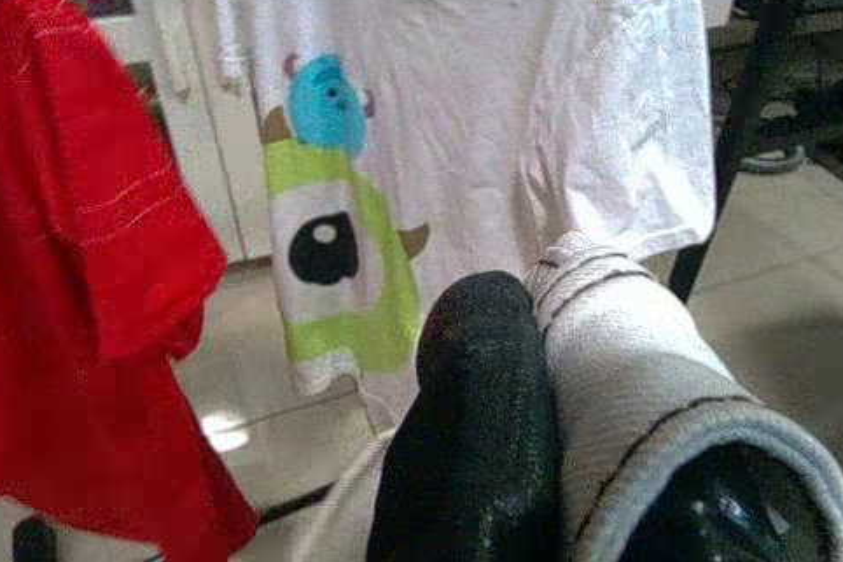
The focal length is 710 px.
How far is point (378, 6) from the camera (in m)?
0.515
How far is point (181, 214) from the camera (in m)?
0.386
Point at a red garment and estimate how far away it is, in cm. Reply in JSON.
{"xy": [56, 133], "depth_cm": 33.6}
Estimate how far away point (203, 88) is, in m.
0.984
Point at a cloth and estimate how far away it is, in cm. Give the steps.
Location: (481, 81)
Opposite edges: (263, 133), (708, 94)
Size in pixels = sqrt((708 - 263)**2 + (133 - 94)**2) = 447 px
Real size ~ 35.8 cm
Distance = focal length * real size / size in pixels = 710 * 35.8 / 447 = 56.9 cm
